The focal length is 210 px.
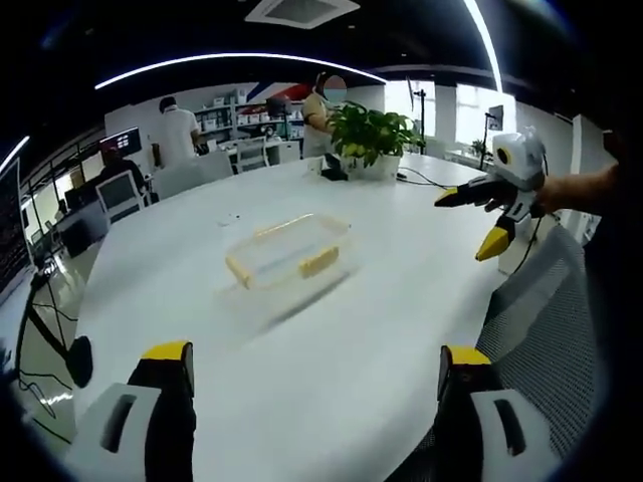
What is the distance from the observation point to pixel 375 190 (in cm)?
69.8

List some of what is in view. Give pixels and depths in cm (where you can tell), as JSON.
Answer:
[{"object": "mesh chair", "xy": [543, 301]}, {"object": "leafy potted plant", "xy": [372, 136], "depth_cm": 70.5}, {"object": "big white table", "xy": [402, 301], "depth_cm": 27.7}]

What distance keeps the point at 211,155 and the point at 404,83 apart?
6169 mm

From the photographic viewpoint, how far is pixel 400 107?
15.487 feet

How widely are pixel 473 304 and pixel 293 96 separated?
6.829m

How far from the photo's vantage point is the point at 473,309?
246 millimetres

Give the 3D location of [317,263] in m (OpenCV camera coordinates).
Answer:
(0.000, 0.019, 0.258)

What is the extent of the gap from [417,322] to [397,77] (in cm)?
689.6

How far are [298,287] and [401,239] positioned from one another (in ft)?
0.791

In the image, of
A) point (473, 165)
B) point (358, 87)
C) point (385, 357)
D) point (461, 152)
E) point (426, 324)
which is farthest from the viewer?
point (358, 87)

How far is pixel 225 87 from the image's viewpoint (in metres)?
4.257

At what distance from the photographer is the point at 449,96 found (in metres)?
3.640

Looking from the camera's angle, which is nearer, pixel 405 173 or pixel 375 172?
pixel 375 172

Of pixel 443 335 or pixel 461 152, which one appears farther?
pixel 461 152

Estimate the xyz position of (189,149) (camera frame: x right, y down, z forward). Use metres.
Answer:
(-1.479, -1.138, 1.924)

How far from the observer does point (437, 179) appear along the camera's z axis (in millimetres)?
864

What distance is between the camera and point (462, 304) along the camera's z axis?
258 mm

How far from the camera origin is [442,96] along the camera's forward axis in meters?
3.778
